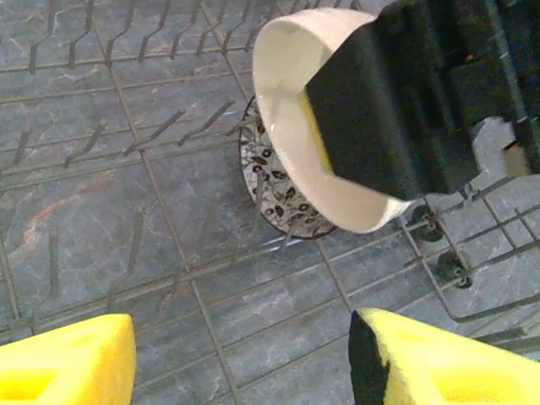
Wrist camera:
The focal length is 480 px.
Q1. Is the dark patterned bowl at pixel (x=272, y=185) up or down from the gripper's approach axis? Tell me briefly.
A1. Shift down.

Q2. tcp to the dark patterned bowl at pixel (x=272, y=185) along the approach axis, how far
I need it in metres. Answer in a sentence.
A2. Only counting the approach direction, the dark patterned bowl at pixel (x=272, y=185) is forward of the fingertip plane by 0.266 m.

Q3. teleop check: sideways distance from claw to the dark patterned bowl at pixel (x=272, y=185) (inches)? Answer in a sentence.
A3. The horizontal offset in the image from the tool tip to the dark patterned bowl at pixel (x=272, y=185) is 1.0 in right.

